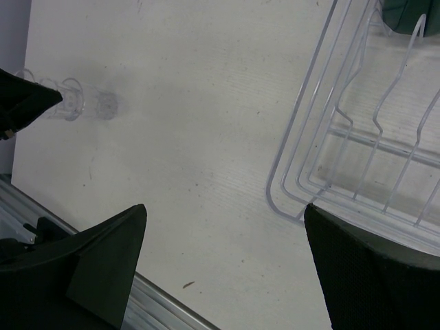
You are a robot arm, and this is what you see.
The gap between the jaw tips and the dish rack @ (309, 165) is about 19.7 centimeters.
